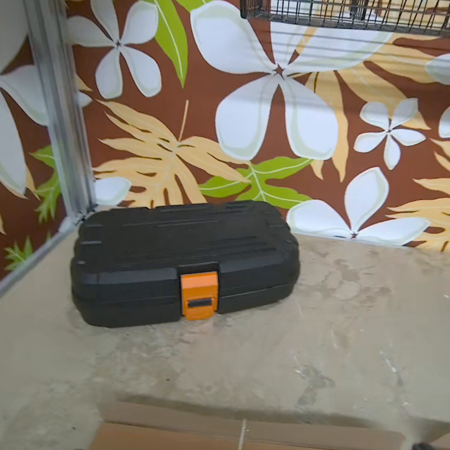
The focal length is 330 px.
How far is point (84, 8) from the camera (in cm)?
43.4
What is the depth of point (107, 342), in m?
0.324
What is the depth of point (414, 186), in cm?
50.3
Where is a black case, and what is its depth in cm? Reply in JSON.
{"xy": [136, 246], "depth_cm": 34.3}
